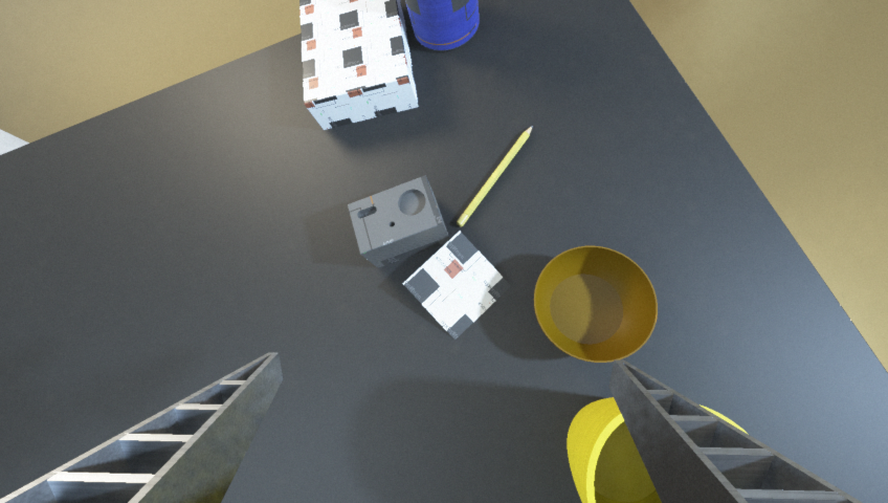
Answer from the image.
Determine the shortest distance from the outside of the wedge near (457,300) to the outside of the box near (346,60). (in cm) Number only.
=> 15.7
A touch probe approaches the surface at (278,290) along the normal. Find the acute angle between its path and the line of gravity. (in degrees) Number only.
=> 0
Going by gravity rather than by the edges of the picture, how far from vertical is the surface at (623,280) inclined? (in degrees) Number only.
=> 34
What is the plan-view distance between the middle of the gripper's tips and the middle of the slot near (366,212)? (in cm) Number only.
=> 16.0
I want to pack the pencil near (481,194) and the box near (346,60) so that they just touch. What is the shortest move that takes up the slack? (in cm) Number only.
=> 11.2
